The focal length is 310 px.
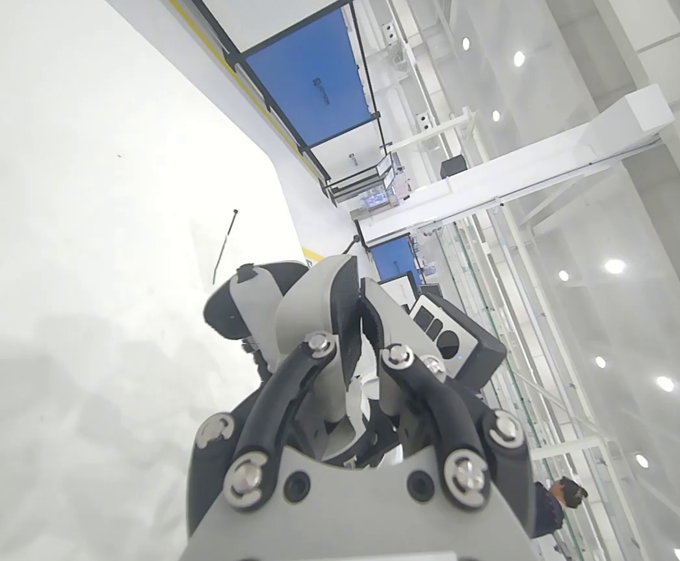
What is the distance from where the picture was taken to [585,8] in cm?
239.7

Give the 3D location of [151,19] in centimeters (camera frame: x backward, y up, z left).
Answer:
(-137.6, 120.9, 86.9)

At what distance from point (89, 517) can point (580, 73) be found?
4120 millimetres

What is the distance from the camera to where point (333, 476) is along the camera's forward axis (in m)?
0.066

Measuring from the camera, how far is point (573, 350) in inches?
156.55

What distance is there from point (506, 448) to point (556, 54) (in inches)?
166.92

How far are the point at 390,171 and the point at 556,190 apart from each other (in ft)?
6.855

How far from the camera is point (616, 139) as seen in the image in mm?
2186

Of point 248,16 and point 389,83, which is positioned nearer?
point 248,16

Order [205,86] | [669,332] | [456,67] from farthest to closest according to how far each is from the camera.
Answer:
[456,67] > [669,332] > [205,86]

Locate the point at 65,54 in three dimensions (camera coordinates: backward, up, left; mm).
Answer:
(-276, 209, 253)

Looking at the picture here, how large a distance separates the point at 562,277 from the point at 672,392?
170.0 cm

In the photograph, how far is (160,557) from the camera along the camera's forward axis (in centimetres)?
21.0

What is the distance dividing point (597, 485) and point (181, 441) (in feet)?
19.157

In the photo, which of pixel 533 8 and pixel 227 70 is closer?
pixel 227 70

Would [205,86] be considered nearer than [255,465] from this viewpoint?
No

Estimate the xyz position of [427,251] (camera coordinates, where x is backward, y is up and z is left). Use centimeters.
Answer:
(-507.6, 50.3, -155.0)

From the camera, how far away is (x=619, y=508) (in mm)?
3661

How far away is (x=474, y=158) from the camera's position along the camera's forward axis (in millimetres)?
4670

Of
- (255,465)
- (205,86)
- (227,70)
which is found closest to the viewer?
(255,465)

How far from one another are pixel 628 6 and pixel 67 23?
351.9 centimetres

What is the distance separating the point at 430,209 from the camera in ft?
11.669

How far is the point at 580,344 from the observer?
3827mm
